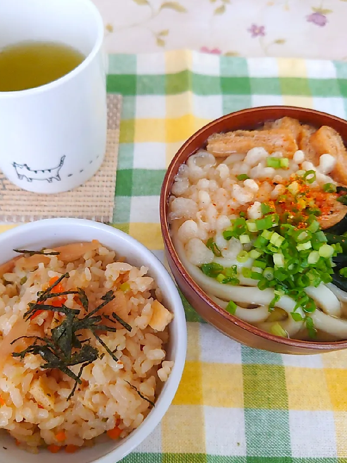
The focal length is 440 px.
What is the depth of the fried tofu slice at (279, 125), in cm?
27.0
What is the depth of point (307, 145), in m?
0.269
